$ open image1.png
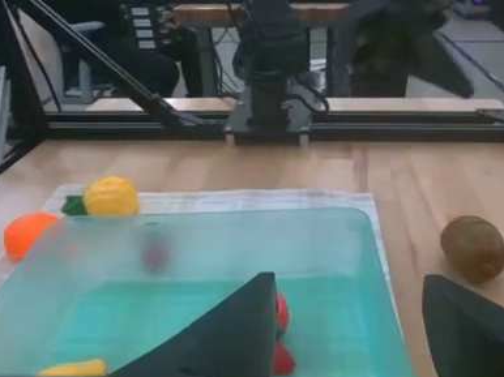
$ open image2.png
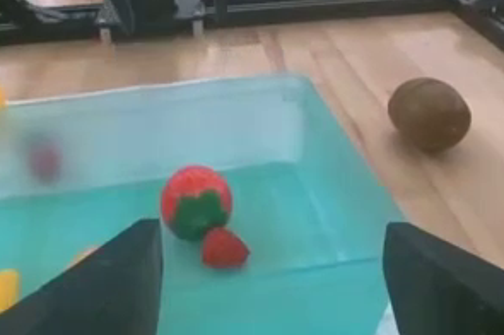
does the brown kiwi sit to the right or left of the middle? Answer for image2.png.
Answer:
Right
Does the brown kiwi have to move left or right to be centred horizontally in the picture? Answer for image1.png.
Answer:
Left
